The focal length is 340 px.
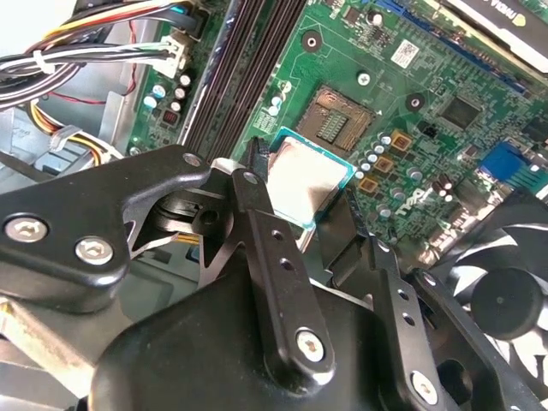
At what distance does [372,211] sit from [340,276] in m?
0.141

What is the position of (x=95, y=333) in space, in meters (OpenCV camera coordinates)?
(-0.033, 0.024, 0.062)

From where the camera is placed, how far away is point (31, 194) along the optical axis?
69 mm

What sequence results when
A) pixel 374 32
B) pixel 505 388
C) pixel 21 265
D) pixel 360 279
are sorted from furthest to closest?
1. pixel 374 32
2. pixel 360 279
3. pixel 505 388
4. pixel 21 265

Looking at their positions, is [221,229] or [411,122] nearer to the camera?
[221,229]

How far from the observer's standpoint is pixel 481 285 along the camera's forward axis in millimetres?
182

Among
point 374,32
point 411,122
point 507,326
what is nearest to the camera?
point 507,326

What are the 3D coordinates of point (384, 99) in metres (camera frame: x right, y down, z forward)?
(0.069, -0.064, 0.211)

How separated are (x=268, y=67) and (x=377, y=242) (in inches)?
5.05

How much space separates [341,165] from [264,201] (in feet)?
0.176

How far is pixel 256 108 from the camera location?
0.714 ft

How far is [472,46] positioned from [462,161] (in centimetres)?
10.0

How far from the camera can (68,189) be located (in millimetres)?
74

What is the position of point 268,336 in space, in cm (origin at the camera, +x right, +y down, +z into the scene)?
(-0.1, 2.6, 6.5)

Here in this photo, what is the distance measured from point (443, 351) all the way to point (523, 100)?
183 millimetres

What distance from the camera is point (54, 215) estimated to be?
6.7 cm

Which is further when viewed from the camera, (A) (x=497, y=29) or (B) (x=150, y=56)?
(B) (x=150, y=56)

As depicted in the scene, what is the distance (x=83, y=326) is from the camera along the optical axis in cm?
6.2

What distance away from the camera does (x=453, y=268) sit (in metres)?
0.211

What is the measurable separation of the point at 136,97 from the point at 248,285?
19.1cm

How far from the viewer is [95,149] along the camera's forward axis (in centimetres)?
21.7

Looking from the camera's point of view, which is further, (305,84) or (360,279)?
(305,84)

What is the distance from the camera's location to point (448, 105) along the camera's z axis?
0.693 feet
